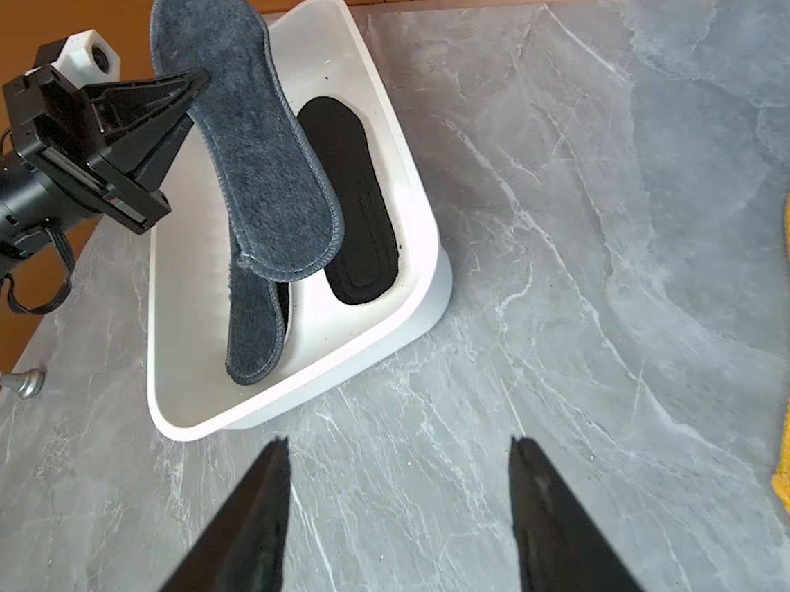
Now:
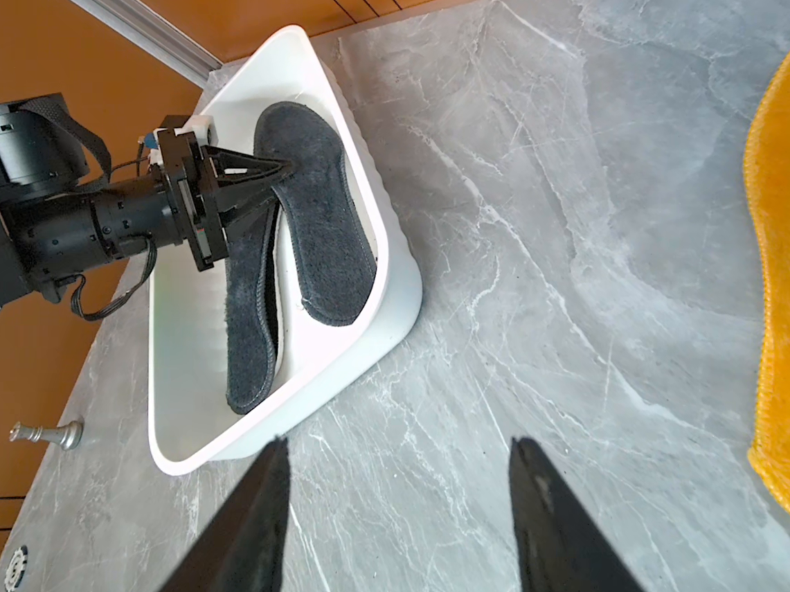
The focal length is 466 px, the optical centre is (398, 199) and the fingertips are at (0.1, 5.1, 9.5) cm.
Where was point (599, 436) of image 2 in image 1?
[625, 447]
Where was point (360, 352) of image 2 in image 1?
[380, 340]
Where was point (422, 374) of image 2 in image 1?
[443, 367]
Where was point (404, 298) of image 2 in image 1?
[433, 292]
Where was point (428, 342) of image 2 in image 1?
[452, 337]
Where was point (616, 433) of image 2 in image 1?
[642, 447]
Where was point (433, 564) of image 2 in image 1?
[445, 552]
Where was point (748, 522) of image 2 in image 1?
[765, 541]
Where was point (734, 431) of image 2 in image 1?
[759, 457]
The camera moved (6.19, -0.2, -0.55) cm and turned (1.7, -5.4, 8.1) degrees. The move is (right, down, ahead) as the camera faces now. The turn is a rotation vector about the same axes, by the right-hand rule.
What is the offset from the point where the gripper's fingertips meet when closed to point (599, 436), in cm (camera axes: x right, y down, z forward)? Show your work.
In image 1: (625, 447)
Lens distortion: small
Without the rotation = (625, 447) rotated by (-1.7, 5.4, -8.1) degrees = (723, 439)
Disparity in x = 723 − 599 = 124 px
Pixels from centre = 723 − 398 = 325 px
Depth = (focal length × move right − pixels from centre × move ahead) ÷ disparity = (466 × 6.19 − 325 × (-0.55)) ÷ 124 = (2884.54 − (-178.75)) ÷ 124 = 3063.29 ÷ 124 = 24.7 cm
Right of the camera ≈ 10.7 cm
Down from the camera ≈ 11.7 cm
From the fingertips = (right, down, depth) − fingertips = (10.7, 11.7, 24.7) − (0.1, 5.1, 9.5) = (10.6, 6.6, 15.2) cm
Between the fingers? no
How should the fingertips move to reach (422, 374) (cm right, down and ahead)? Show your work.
In image 1: (443, 367)
Lens distortion: small
Without the rotation = (443, 367) rotated by (-1.7, 5.4, -8.1) degrees = (514, 374)
Disparity in x = 514 − 422 = 92 px
Pixels from centre = 514 − 398 = 116 px
Depth = (focal length × move right − pixels from centre × move ahead) ÷ disparity = (466 × 6.19 − 116 × (-0.55)) ÷ 92 = (2884.54 − (-63.8)) ÷ 92 = 2948.34 ÷ 92 = 32.0 cm
Right of the camera ≈ 1.6 cm
Down from the camera ≈ 11.2 cm
From the fingertips = (right, down, depth) − fingertips = (1.6, 11.2, 32.0) − (0.1, 5.1, 9.5) = (1.5, 6.1, 22.5) cm
Between the fingers? no
